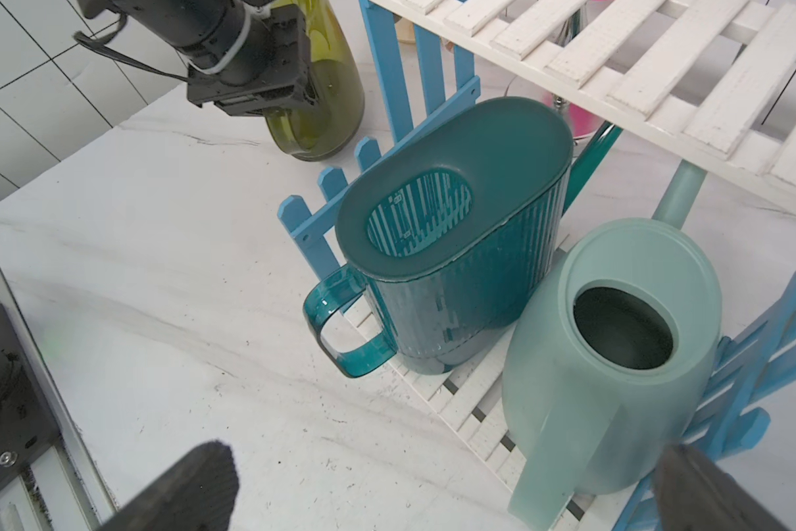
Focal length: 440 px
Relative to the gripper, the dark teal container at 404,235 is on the left.
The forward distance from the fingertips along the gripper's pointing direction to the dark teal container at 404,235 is 8.0 in.
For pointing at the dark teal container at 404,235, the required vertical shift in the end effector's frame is down.
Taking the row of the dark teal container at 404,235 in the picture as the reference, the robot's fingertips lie below it.
